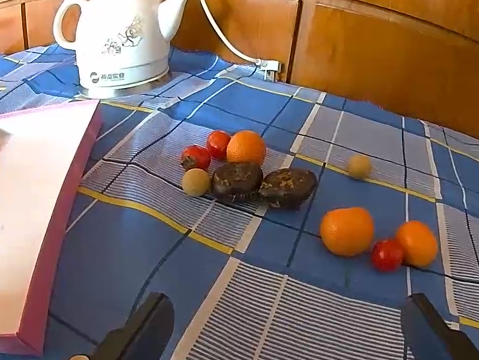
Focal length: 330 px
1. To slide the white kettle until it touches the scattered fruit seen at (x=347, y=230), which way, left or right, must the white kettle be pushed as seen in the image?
right
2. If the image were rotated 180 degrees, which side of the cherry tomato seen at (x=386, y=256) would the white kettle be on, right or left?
right
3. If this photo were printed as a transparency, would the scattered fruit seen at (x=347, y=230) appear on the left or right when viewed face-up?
right
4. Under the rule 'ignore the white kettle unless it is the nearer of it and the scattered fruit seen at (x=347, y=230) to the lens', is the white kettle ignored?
yes
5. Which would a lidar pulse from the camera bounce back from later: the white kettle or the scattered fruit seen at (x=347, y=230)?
the white kettle
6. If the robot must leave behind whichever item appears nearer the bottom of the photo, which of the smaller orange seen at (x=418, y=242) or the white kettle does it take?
the white kettle
